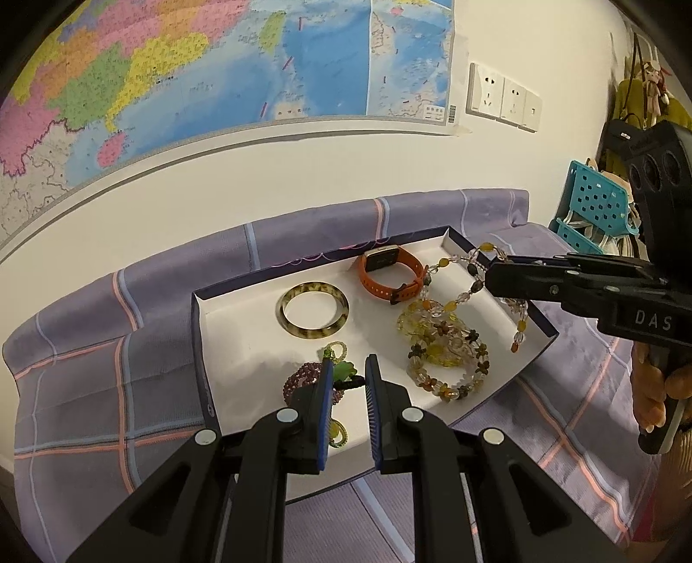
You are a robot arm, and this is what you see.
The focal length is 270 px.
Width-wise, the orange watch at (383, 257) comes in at 6.7cm.
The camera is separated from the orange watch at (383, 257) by 27.7cm.
